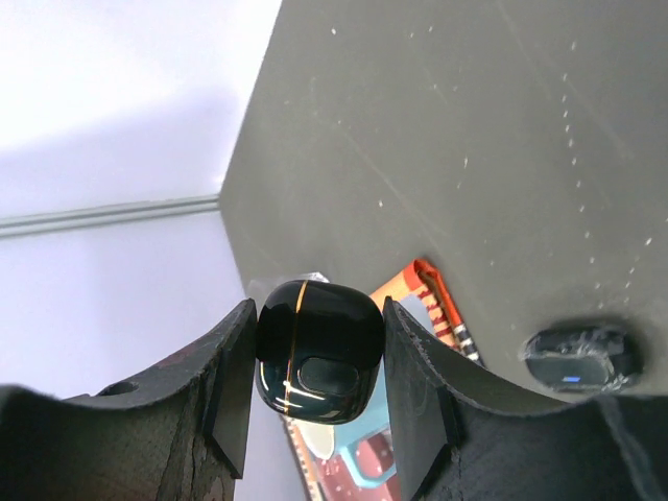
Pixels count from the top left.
From where the camera is, is point column 84, row 325 the more distant one compared to point column 397, row 209?
Yes
What's the straight distance from point column 118, row 66 over to point column 592, row 291, in centimeters?
60.7
From where the camera stands, is point column 88, row 450 or point column 34, row 77 closer?
point column 88, row 450
Depth of point column 354, row 339 from the viewer, in centimeters?
13.4
What's the z-distance of point column 592, row 291 from the camera, in centimeters?
23.9
Using depth, how far is point column 34, row 77 from point column 88, row 450, in centimeters?
64.8
